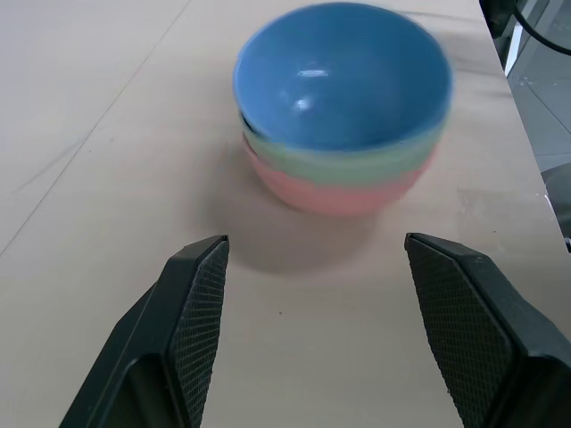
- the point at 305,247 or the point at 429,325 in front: point at 429,325
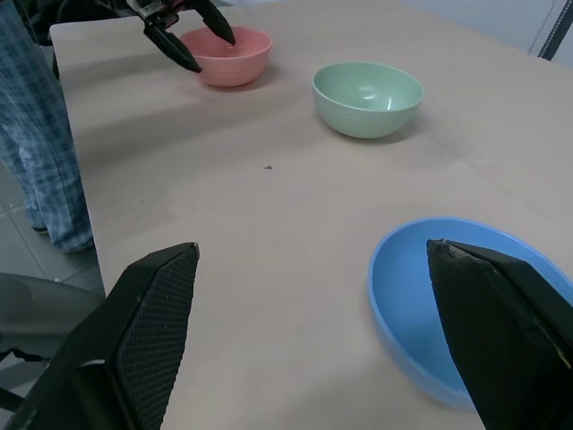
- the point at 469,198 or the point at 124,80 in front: point at 469,198
